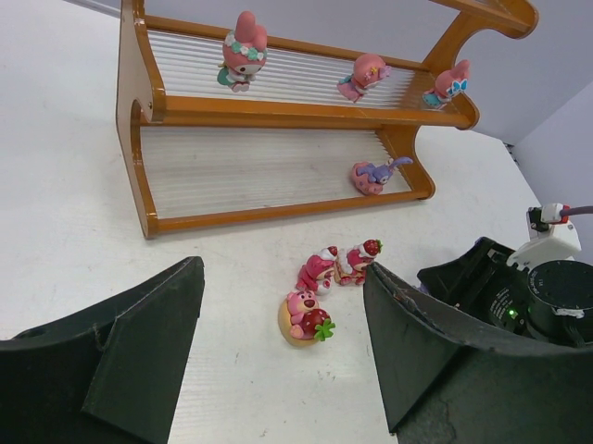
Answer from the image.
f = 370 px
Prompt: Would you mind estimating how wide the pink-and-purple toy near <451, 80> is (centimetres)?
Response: Approx. 3.7 cm.

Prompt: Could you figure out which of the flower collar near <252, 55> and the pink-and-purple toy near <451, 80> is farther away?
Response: The pink-and-purple toy.

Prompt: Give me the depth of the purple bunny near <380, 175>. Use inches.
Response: Approx. 22.6 in.

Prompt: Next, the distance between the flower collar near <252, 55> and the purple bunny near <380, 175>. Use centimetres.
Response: Approx. 30.5 cm.

